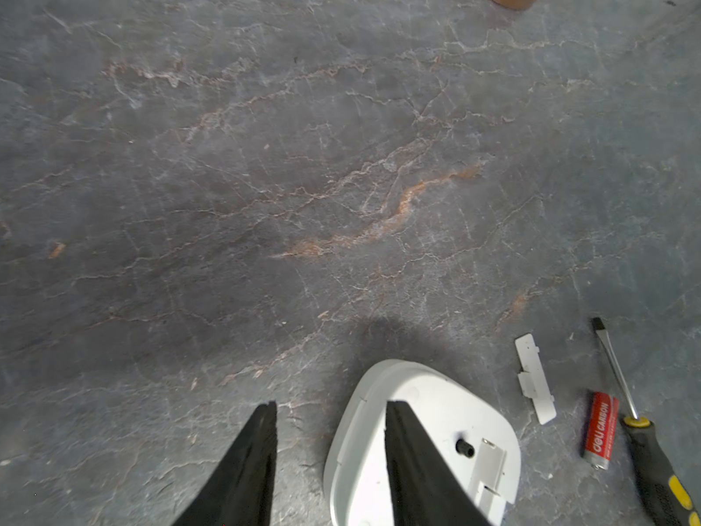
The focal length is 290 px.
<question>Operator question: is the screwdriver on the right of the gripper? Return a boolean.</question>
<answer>True</answer>
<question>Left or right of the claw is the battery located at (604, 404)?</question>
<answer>Right.</answer>
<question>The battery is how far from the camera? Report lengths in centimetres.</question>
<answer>~21.7 centimetres.</answer>
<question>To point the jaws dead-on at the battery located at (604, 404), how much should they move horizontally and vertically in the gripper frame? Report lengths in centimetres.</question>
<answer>Right: 20.7 centimetres / down: 10.2 centimetres.</answer>
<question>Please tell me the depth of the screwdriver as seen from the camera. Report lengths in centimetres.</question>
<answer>~21.0 centimetres.</answer>
